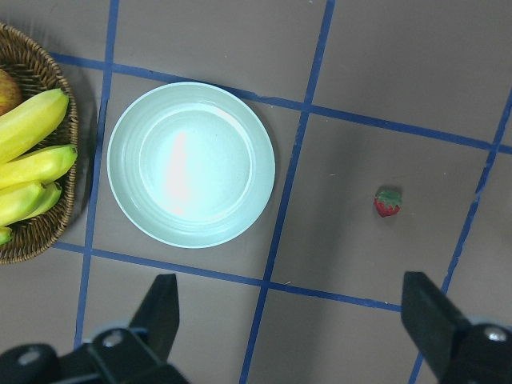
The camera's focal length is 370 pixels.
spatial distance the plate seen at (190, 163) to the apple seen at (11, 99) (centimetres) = 20
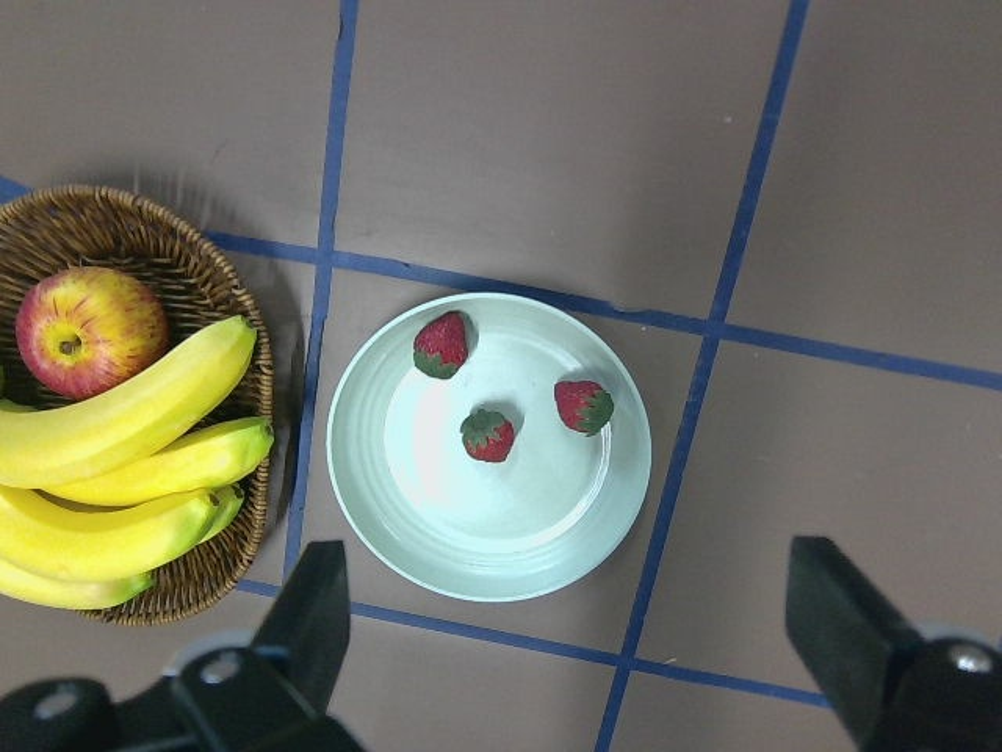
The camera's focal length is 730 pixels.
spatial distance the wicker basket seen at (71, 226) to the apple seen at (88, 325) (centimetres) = 8
